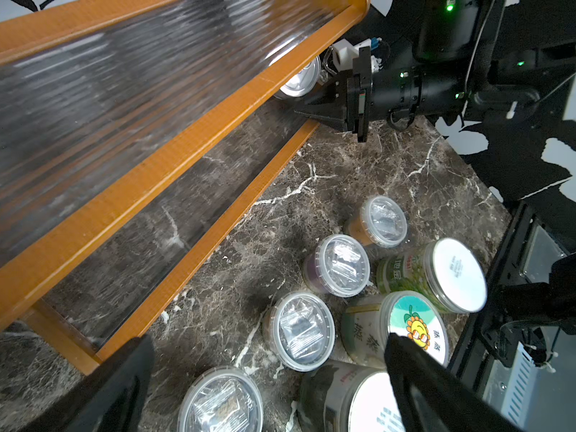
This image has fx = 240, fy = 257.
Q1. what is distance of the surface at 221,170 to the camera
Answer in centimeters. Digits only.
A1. 34.2

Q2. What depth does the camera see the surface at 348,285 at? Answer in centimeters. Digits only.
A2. 29.3

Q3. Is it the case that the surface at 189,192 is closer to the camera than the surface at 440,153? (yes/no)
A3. Yes

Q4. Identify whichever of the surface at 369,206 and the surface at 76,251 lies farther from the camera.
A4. surface at 369,206

